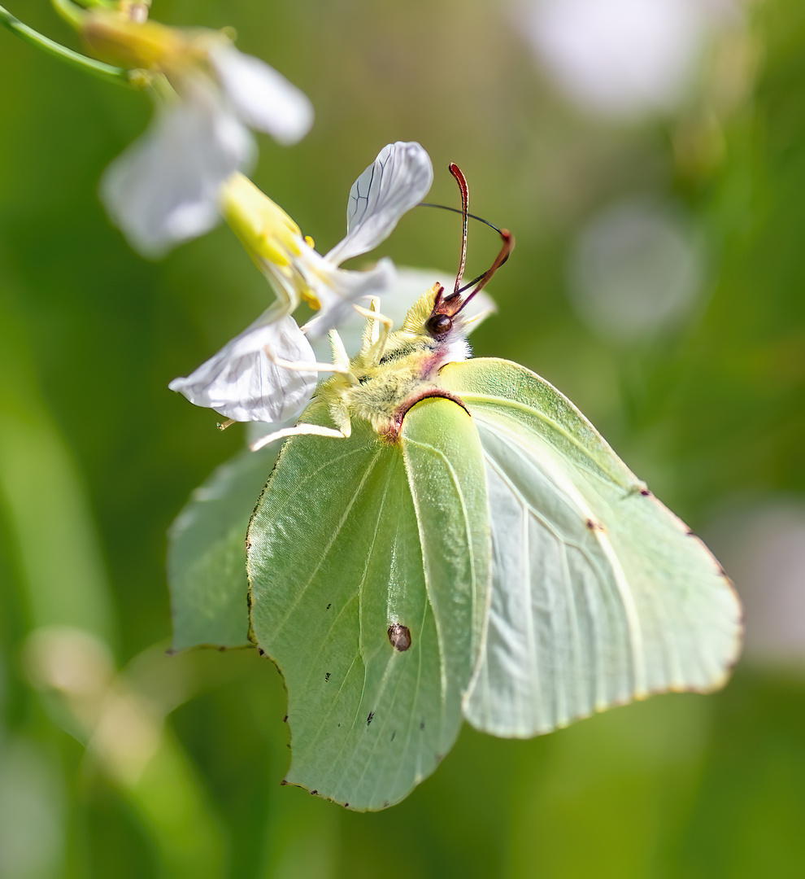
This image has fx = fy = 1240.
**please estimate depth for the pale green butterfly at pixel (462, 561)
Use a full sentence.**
In this image, the depth of the pale green butterfly at pixel (462, 561) is roughly 96 millimetres.

